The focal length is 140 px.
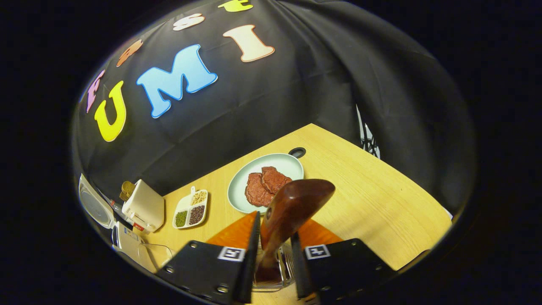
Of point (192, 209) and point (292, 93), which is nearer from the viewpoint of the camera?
point (192, 209)

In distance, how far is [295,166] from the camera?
321 millimetres

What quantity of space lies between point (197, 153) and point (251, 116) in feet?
1.00

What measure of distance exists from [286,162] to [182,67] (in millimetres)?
609

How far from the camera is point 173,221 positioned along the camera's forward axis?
29.9cm

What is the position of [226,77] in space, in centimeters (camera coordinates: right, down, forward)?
(-18.6, -36.0, 45.4)

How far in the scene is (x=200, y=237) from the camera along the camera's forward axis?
0.810 ft

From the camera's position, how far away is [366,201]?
19.5 centimetres

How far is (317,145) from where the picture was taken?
39.5 cm

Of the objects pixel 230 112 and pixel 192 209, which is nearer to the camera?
pixel 192 209

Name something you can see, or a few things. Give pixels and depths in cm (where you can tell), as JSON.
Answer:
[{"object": "wire chopstick holder", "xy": [284, 264]}, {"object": "dark wooden spoon", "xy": [296, 199], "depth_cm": 6.3}]

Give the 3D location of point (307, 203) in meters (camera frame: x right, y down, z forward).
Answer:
(0.018, 0.028, 0.064)

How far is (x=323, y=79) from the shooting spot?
50.9 cm

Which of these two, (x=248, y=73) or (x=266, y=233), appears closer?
(x=266, y=233)

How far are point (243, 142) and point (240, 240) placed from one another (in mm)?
532

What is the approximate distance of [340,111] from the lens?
0.57 m

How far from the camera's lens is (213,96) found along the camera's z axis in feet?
1.55

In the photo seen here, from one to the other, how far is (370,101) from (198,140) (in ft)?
2.46
